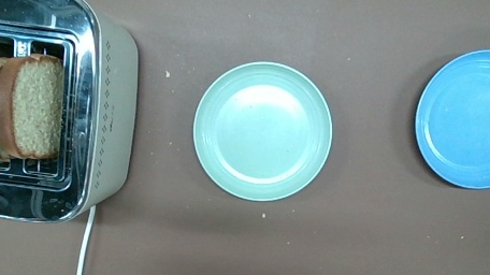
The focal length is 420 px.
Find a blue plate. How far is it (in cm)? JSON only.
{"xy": [485, 113], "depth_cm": 60.7}
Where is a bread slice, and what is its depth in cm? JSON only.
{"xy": [29, 89], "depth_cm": 41.2}
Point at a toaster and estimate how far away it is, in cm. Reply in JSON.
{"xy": [22, 18], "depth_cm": 42.0}
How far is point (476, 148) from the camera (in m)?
0.614
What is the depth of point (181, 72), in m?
0.607
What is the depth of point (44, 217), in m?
0.460
